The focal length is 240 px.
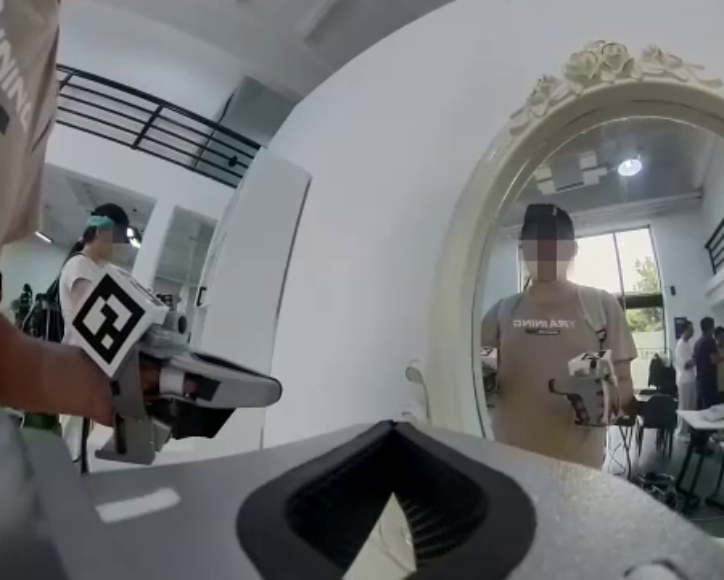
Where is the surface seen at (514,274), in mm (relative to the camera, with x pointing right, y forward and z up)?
(194, 275, 22)

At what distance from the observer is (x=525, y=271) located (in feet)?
0.873

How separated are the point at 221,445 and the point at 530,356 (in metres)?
0.929

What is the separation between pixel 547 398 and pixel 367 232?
0.464m

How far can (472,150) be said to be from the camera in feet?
1.197

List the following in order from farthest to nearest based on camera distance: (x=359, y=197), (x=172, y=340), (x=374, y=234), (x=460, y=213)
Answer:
(x=359, y=197) > (x=374, y=234) > (x=460, y=213) > (x=172, y=340)

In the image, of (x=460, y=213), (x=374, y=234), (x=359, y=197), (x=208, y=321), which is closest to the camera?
(x=460, y=213)

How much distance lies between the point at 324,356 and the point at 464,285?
1.254ft

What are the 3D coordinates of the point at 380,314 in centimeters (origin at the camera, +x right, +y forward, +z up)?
(3.3, 43.9, -4.5)

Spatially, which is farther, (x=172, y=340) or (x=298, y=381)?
(x=298, y=381)

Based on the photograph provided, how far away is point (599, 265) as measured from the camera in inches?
8.07

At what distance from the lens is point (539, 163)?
10.56 inches

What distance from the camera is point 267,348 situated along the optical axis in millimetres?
835

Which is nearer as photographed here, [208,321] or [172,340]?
[172,340]

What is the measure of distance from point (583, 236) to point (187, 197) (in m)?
2.996

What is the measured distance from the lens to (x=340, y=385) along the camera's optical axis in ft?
1.580

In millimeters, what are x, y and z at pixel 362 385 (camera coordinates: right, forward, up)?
(-1, 426, -176)

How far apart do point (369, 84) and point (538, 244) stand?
1.060 metres

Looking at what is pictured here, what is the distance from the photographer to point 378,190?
0.560 metres

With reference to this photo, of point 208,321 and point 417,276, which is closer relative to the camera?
point 417,276

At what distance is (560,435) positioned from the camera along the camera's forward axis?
0.185m

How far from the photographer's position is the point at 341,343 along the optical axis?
513 mm

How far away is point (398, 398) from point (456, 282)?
0.654ft
